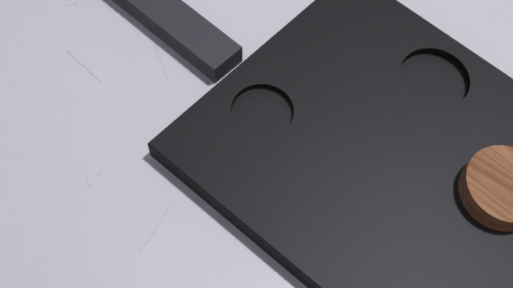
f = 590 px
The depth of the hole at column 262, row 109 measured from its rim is 0.003 m.
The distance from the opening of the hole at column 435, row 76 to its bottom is 0.005 m.
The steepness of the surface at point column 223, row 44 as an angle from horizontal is 0°.
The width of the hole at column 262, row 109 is 0.028 m.
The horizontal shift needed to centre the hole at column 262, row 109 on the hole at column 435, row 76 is 0.086 m.
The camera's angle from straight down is 29°.
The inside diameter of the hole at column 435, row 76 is 0.035 m.
